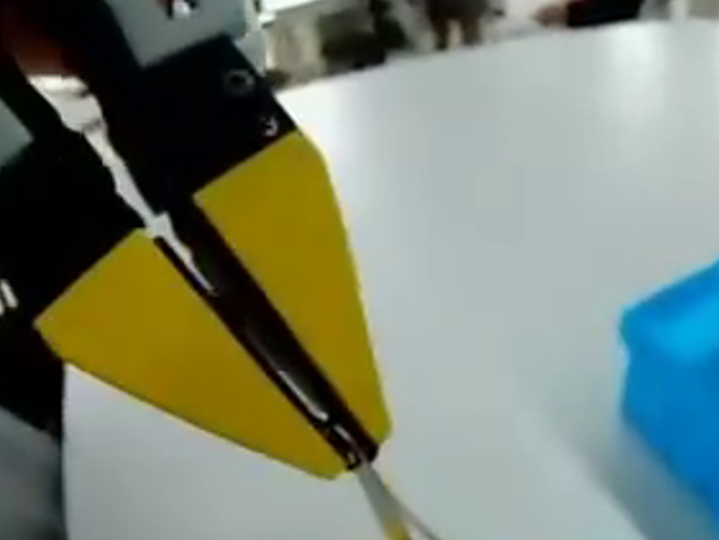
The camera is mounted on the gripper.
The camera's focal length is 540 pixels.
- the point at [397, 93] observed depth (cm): 62.1
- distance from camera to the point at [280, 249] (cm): 7.8
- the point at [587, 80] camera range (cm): 57.5
